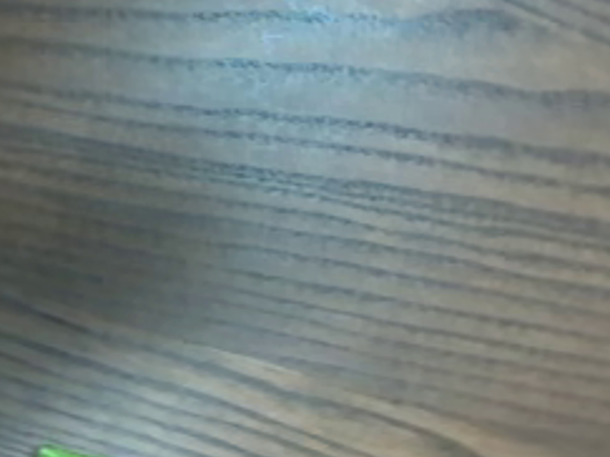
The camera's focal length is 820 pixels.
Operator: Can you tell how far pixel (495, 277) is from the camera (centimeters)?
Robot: About 25.7 centimeters.
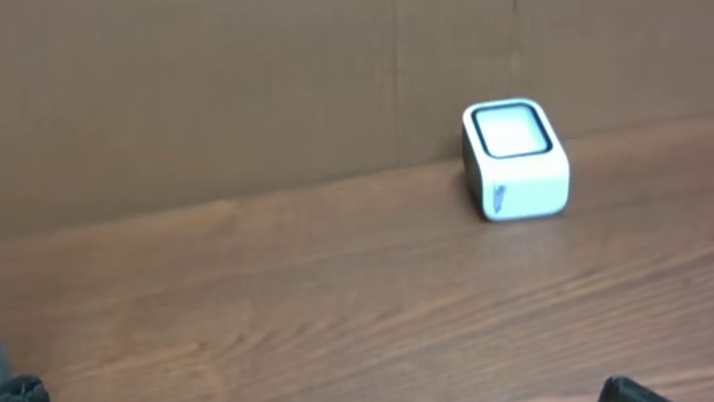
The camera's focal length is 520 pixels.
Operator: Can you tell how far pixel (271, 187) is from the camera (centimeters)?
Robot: About 68.0 centimeters.
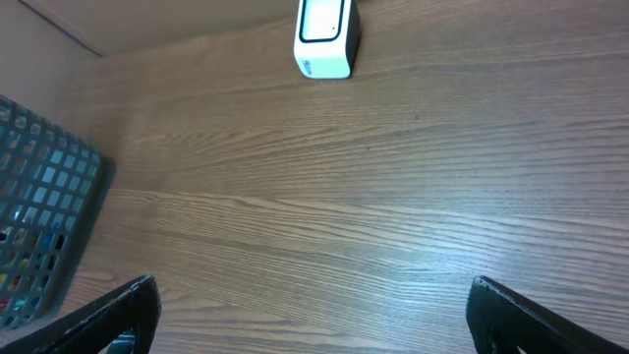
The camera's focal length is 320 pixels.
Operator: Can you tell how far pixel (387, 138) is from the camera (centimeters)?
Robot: About 45.7 centimeters.
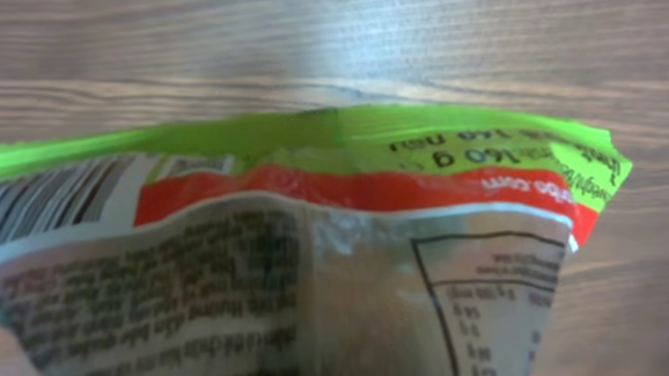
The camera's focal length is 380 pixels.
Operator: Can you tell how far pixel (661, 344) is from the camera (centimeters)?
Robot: About 38.3 centimeters.
